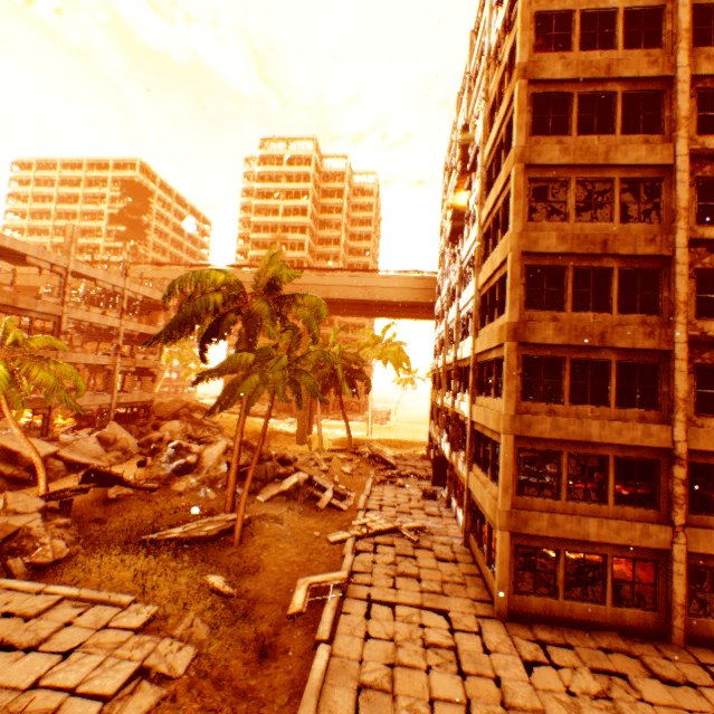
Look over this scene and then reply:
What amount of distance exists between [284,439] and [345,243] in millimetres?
40237

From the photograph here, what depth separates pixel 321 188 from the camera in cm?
6612

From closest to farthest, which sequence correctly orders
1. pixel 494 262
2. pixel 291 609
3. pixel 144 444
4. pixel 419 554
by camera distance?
pixel 291 609, pixel 494 262, pixel 419 554, pixel 144 444

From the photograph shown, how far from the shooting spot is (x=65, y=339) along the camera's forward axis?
23848 mm

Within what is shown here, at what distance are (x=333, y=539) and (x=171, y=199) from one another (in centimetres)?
7686

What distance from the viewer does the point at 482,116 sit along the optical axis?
17615mm

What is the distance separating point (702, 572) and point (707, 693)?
25.8ft

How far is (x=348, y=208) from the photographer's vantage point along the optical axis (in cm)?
6804

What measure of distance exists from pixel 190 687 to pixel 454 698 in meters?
5.77

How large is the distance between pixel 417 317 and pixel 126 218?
183 ft

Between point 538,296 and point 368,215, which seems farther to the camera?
point 368,215

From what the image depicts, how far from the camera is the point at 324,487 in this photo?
20.9 meters

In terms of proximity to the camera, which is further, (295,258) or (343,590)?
(295,258)

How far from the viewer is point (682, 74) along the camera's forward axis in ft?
38.0

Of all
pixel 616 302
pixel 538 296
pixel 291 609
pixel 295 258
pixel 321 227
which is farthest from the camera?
pixel 321 227

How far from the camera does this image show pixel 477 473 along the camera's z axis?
14992 mm

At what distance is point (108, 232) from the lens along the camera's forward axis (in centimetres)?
6774

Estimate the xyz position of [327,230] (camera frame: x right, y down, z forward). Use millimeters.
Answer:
(-5299, -23098, 65416)

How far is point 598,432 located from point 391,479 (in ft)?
53.3

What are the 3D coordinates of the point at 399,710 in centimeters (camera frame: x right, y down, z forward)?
(92, 764, 772)

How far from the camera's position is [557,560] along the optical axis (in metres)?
11.2

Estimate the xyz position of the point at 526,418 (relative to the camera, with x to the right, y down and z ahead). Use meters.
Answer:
(5.43, 1.96, 11.43)

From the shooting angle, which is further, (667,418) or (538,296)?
(538,296)
